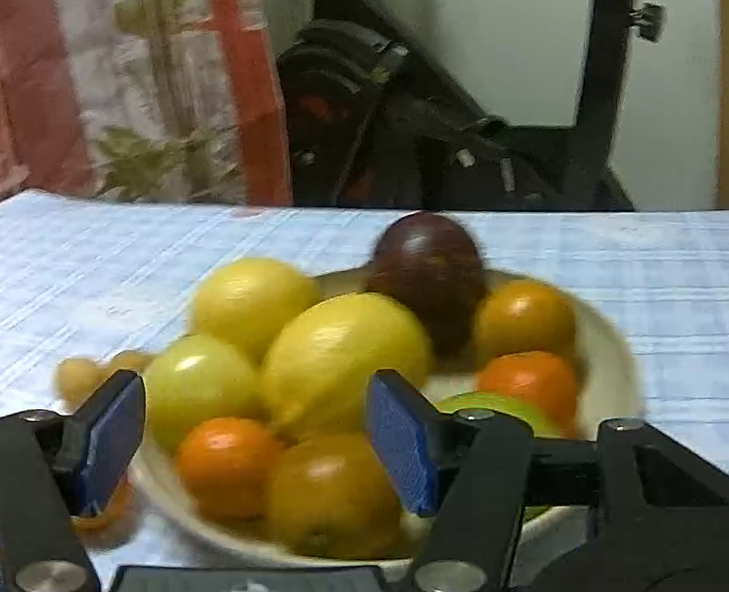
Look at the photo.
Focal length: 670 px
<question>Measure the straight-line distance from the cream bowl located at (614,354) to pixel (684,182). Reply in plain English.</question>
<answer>Roughly 1.013 metres in a straight line.</answer>
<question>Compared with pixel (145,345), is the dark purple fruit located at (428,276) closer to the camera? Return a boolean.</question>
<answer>true</answer>
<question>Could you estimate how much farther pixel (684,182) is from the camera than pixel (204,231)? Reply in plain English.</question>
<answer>Around 0.628 metres deeper.</answer>
